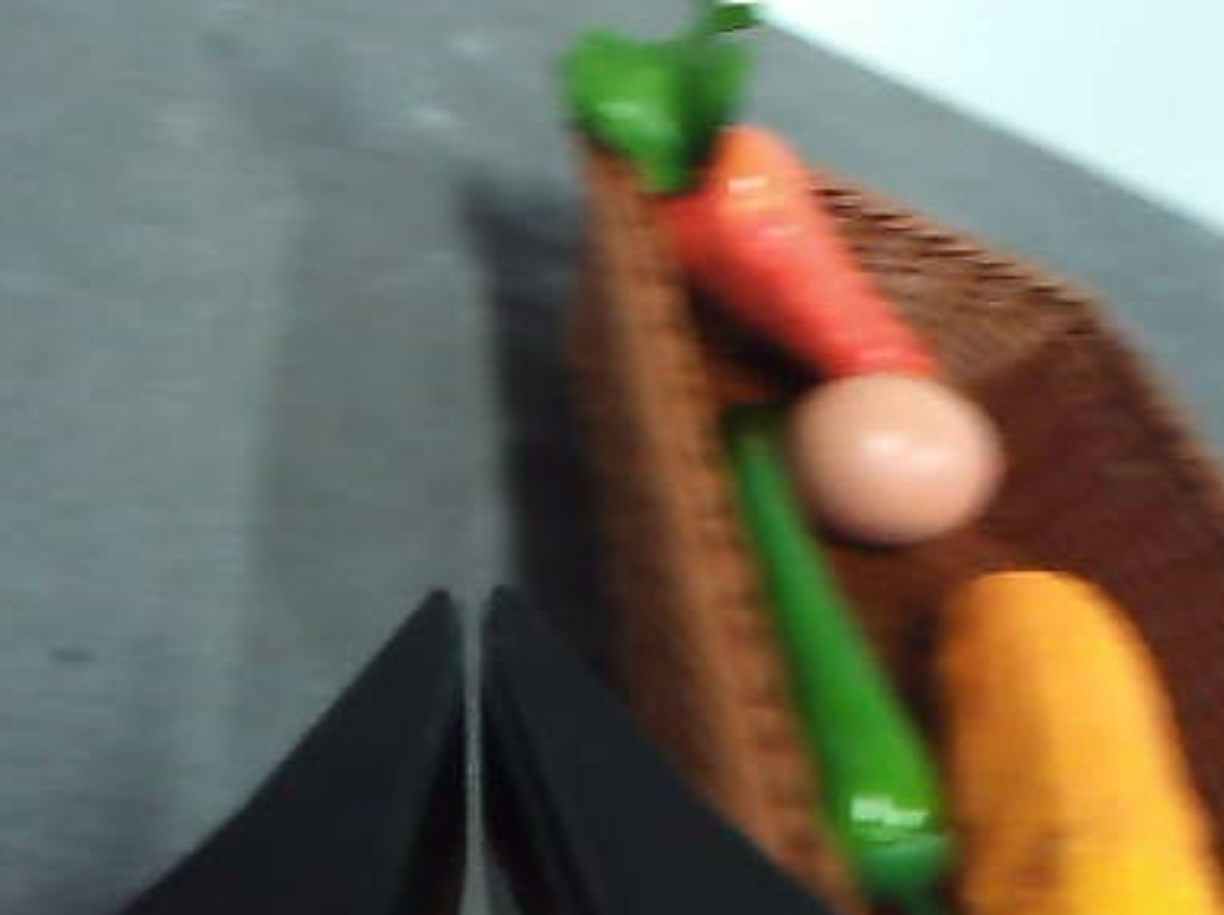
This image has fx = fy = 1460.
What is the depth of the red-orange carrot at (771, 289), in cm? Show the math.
Physical span ≈ 3.5 cm
Opposite edges: (733, 316), (840, 244)
Span in pixels = √((840 − 733)² + (316 − 244)²) = 129 px
Distance = focal length × physical span ÷ span in pixels = 1460 × 3.5 ÷ 129 = 39.6 cm
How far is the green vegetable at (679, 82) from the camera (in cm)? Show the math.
Physical span ≈ 4.2 cm
Opposite edges: (596, 30), (729, 114)
Span in pixels = √((729 − 596)² + (114 − 30)²) = 157 px
Distance = focal length × physical span ÷ span in pixels = 1460 × 4.2 ÷ 157 = 39.1 cm
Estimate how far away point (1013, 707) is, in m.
0.302
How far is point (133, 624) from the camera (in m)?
0.272
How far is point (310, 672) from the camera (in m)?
0.283
